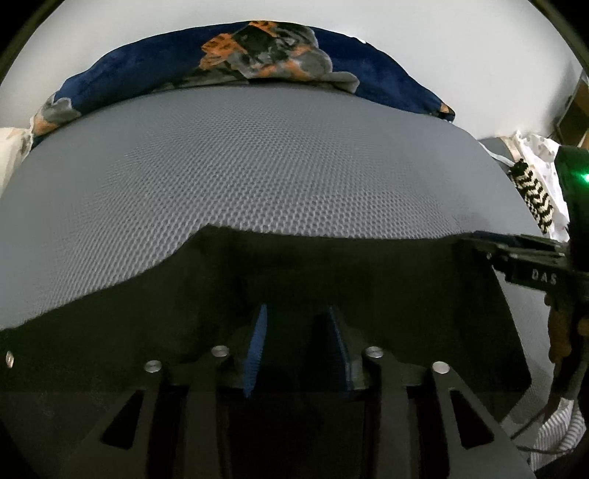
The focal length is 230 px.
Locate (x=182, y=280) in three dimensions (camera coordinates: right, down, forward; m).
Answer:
(-0.067, 0.019, 0.122)

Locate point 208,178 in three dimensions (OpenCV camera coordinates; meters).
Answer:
(-0.080, -0.064, 0.191)

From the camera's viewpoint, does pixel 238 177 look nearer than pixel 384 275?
No

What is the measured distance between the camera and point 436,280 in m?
0.17

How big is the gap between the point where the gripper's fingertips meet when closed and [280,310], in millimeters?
9

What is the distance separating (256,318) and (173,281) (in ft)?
0.20

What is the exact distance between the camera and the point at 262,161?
213mm

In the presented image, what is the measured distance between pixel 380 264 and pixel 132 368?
17.9 cm

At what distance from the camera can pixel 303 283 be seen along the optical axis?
0.14 metres

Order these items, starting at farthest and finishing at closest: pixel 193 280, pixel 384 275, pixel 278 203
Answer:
pixel 278 203 > pixel 384 275 > pixel 193 280

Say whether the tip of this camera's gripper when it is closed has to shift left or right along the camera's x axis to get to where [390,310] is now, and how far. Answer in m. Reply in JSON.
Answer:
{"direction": "right", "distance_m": 0.066}

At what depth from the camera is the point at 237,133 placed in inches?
9.08

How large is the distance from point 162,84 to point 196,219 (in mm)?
312

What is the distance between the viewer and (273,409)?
10.1cm

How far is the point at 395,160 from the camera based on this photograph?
266mm

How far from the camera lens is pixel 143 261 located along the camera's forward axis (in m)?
0.14

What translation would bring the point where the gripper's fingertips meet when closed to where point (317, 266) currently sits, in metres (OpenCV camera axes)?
(0.014, -0.024, 0.017)

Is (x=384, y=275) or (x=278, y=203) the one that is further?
(x=278, y=203)

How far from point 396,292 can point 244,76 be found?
390 mm

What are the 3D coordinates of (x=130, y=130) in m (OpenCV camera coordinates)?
(-0.221, -0.158, 0.212)

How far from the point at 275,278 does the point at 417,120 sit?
0.47 metres

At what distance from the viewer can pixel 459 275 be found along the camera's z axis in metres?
0.17

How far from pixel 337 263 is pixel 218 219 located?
0.10m

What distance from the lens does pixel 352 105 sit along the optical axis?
0.33 metres

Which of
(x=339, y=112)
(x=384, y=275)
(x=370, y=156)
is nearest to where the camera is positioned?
(x=384, y=275)

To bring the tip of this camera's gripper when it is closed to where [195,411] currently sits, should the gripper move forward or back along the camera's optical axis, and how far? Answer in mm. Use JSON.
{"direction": "back", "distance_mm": 83}

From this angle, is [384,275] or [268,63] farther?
[268,63]
